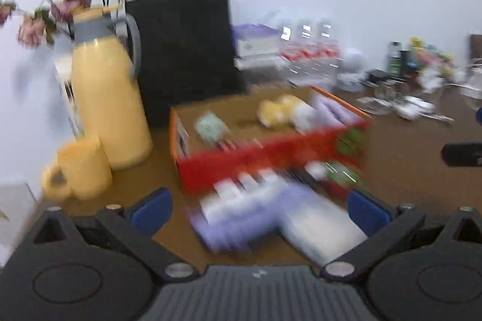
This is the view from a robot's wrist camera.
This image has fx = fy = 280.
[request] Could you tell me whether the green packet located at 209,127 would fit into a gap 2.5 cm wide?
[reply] no
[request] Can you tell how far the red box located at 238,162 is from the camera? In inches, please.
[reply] 16.0 in
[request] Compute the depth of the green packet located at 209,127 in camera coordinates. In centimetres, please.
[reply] 55.1 cm
